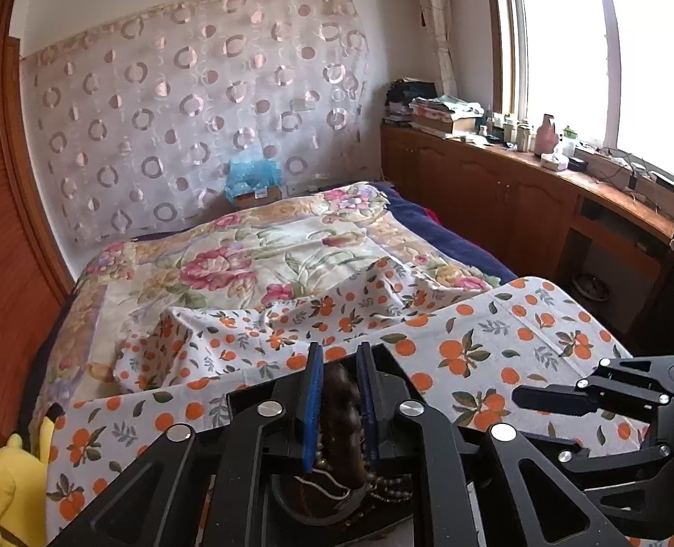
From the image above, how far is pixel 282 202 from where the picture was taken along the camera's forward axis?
1313 mm

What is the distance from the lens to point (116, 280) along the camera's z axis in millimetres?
902

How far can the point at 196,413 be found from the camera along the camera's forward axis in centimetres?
23.5

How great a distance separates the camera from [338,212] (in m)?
1.25

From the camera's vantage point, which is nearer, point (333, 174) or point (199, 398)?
point (199, 398)

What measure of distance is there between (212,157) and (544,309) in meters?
1.92

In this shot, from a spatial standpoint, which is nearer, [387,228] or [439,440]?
[439,440]

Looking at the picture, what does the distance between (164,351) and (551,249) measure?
1.47m

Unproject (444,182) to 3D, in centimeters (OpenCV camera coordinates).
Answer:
(63.8, -54.2, 163.3)

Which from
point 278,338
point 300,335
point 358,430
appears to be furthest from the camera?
point 300,335

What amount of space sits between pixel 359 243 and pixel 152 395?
0.86 metres

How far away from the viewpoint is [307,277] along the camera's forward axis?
2.904 ft

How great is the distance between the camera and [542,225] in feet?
3.62

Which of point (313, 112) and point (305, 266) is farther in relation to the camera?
point (313, 112)

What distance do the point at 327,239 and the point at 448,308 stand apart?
767 millimetres

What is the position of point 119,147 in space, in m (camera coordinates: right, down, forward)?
(-1.347, -0.782, 1.356)

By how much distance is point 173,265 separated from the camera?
3.306 ft

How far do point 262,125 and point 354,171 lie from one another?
75.4 centimetres

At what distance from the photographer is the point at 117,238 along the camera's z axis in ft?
5.31

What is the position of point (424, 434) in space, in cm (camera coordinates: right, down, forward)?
(2.2, 4.1, 6.6)

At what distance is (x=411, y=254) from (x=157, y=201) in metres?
1.63

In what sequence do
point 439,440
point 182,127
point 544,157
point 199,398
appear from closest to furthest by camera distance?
1. point 439,440
2. point 199,398
3. point 544,157
4. point 182,127

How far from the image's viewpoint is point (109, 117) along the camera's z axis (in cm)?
123.1
